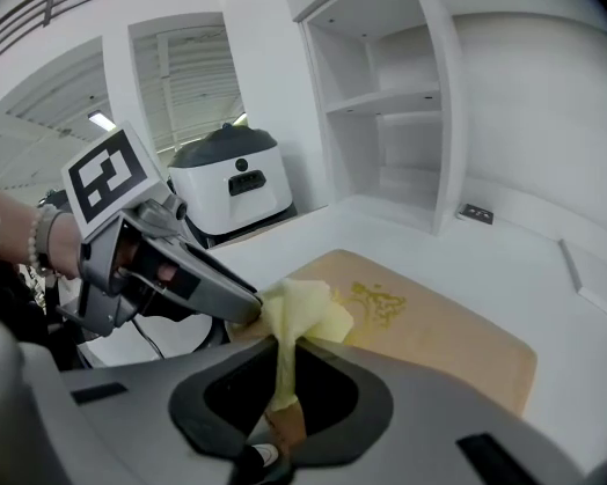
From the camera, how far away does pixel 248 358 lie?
0.070 meters

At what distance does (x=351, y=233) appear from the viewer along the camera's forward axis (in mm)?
348

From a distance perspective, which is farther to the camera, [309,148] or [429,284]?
[309,148]

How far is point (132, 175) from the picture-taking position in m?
0.075

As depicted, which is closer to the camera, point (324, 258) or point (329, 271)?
point (329, 271)

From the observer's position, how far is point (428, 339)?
0.320ft

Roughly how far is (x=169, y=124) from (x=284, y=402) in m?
5.437

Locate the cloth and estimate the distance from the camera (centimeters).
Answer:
(307,310), 10.4 centimeters

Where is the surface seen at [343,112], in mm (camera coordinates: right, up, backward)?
(102, 318, -376)

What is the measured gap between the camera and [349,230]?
356 mm

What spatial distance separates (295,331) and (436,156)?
568 millimetres

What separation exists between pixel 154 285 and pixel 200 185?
0.641 metres

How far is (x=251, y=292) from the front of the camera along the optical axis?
15.6cm

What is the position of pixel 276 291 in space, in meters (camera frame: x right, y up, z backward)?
(-0.018, -0.032, -0.111)

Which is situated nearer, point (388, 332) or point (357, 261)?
point (388, 332)

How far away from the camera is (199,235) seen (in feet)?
2.317

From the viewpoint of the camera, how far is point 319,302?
10.8 centimetres

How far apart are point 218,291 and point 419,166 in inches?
23.32
